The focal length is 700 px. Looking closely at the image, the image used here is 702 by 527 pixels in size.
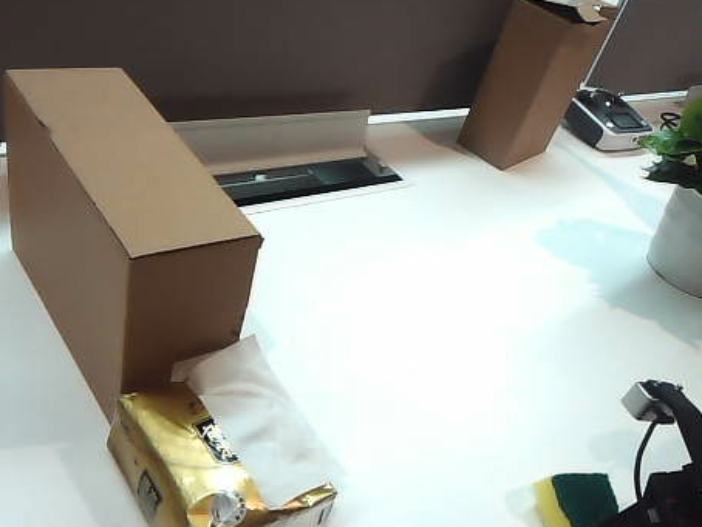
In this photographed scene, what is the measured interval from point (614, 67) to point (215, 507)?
1272 millimetres

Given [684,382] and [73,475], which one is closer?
[73,475]

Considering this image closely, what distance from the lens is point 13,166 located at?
1.920 ft

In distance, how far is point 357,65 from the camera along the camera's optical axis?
3.199 feet

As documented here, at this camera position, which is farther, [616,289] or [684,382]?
[616,289]

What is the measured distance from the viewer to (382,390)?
0.64 meters

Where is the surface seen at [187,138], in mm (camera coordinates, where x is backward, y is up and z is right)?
(-830, 145, -188)

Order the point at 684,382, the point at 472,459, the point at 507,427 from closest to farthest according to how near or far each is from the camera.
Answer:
the point at 472,459
the point at 507,427
the point at 684,382

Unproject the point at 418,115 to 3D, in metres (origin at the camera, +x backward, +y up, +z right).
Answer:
(-1.172, 0.247, 0.112)

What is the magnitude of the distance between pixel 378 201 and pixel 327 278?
0.654ft

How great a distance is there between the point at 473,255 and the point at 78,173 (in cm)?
52.7

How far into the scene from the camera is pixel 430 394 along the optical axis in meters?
0.66

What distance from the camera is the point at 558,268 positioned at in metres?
0.92

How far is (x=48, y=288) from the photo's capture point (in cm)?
58.5

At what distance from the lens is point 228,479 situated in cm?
44.6

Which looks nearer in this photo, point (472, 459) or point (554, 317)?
point (472, 459)

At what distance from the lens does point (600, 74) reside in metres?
1.40

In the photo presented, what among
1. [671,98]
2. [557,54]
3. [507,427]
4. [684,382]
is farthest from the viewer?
[671,98]

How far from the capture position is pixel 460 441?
0.62 meters

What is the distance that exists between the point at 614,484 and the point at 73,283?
494mm

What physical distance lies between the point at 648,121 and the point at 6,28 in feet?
4.05

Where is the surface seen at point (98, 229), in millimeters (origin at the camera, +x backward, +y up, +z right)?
(-458, 21, -161)

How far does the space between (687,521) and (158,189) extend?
1.441 feet
